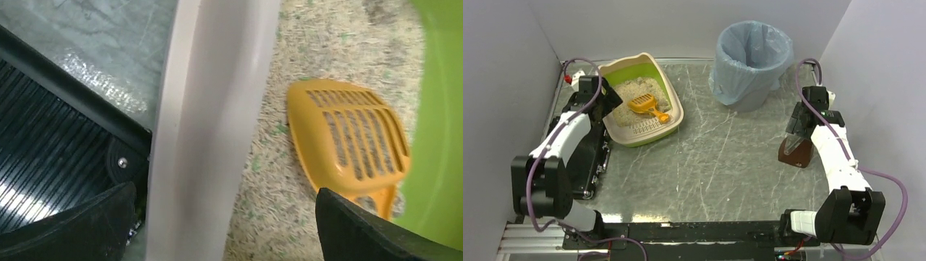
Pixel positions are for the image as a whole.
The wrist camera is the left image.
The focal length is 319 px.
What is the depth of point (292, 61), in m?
0.270
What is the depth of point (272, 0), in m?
0.130
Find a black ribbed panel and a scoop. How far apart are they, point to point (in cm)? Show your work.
Black ribbed panel: pixel (28, 168), depth ≈ 17.9 cm
Scoop: pixel (356, 141), depth ≈ 24.5 cm
Gap across the image ≈ 21.2 cm
Depth gap = 24.5 - 17.9 = 6.6 cm
Total distance = sqrt(gap across the image^2 + depth gap^2) = sqrt(21.2^2 + 6.6^2) = 22.2 cm
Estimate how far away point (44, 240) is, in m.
0.082
